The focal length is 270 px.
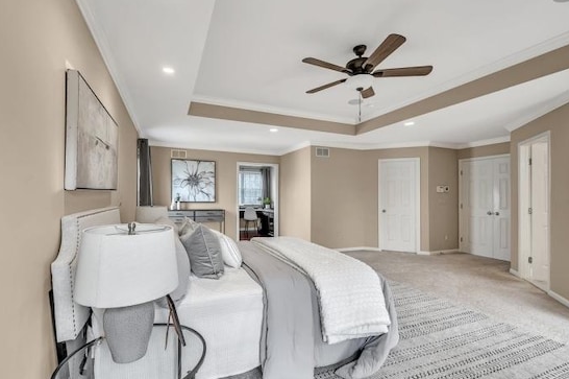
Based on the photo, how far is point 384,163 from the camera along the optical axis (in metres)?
6.00

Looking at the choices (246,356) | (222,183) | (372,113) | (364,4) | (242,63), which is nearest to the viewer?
(246,356)

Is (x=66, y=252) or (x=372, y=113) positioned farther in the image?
(x=372, y=113)

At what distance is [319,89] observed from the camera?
9.89 ft

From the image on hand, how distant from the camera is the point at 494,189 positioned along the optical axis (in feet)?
17.9

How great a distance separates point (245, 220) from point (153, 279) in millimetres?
7676

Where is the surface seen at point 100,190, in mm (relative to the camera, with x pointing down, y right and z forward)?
(10, -1377, 1915)

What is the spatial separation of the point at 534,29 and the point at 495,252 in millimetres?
4269

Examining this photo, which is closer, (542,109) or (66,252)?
(66,252)

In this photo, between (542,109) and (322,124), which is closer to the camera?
(542,109)

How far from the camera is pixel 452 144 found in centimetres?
593

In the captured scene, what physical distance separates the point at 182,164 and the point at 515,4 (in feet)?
17.9

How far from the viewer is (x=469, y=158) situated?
5.88 meters

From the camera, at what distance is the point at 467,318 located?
2.64 meters

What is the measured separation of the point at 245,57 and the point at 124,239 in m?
2.51

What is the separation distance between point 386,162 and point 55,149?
5804 mm

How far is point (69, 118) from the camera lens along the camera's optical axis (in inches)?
52.7

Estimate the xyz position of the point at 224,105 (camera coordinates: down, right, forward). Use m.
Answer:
(-1.24, -0.91, 4.03)

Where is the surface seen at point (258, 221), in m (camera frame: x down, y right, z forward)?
(1.11, -0.89, 8.93)

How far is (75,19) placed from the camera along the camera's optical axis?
1.49 meters

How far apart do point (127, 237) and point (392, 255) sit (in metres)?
5.40

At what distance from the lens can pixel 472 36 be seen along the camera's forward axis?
2.62m

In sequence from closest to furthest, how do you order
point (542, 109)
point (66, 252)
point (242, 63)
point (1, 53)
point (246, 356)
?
1. point (1, 53)
2. point (66, 252)
3. point (246, 356)
4. point (242, 63)
5. point (542, 109)
